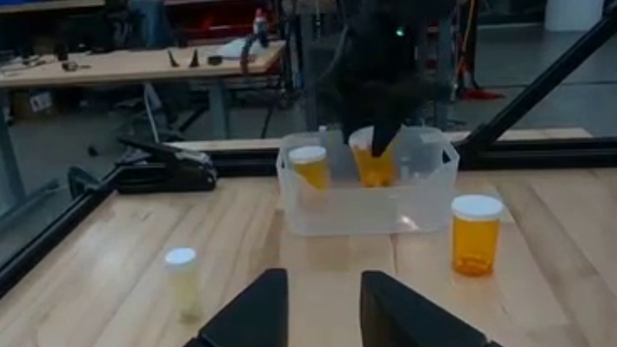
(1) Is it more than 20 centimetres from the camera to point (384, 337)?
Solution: no
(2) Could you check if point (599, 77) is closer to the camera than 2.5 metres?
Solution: no
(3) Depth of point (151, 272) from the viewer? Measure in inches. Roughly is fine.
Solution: 21 inches
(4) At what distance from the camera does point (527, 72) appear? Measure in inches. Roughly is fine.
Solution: 171 inches
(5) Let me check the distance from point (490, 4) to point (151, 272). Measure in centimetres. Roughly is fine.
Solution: 539 centimetres
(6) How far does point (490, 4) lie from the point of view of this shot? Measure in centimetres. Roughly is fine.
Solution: 531 centimetres
